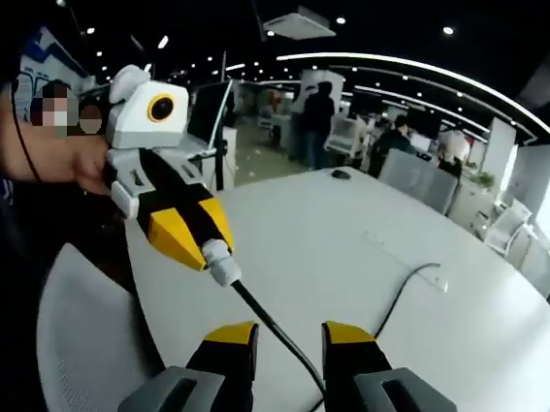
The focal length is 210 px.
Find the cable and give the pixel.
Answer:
[273,328]

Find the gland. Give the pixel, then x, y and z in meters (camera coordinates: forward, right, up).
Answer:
[219,263], at (0.117, -0.033, -0.034)

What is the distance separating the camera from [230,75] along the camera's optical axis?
4.734 metres

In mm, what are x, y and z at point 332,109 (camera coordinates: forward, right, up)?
(2772, 841, 1480)

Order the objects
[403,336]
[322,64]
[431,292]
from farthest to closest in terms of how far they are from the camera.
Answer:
[322,64]
[431,292]
[403,336]

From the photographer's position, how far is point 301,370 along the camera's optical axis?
0.229 meters

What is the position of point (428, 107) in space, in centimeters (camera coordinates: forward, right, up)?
(335.1, 347.2, 240.7)

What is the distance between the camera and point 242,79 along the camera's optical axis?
15.654 feet

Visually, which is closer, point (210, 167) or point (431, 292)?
point (431, 292)

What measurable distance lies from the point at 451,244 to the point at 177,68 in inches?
223.53

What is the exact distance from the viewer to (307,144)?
3234 millimetres

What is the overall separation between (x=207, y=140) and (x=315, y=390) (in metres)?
0.712

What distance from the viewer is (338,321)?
0.313m

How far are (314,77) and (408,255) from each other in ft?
17.673

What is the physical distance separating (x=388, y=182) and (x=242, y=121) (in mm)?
4578

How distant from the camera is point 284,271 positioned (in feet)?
1.363

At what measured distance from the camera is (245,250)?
46.0 centimetres

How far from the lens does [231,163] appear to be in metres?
2.130
